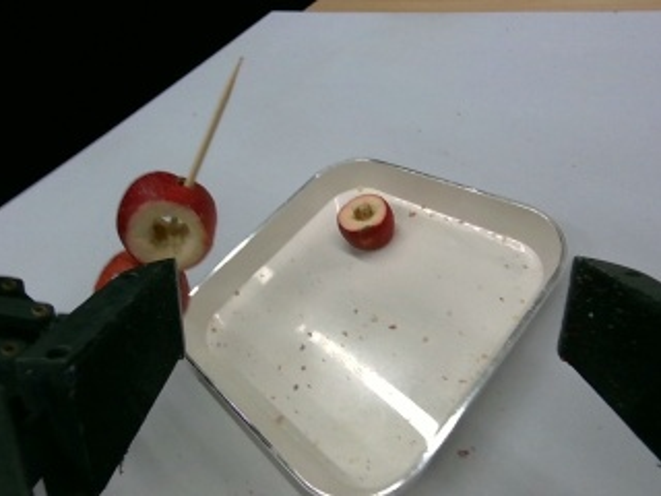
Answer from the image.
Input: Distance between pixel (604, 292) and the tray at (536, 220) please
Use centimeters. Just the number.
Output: 12.7
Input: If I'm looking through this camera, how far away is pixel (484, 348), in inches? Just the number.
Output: 7.2
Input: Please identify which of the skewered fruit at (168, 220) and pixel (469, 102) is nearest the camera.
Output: skewered fruit at (168, 220)
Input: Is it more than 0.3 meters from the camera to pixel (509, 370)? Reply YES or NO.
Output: NO
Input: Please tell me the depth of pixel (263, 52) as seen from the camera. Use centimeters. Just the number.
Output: 50.0
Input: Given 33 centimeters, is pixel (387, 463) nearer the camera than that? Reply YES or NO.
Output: YES
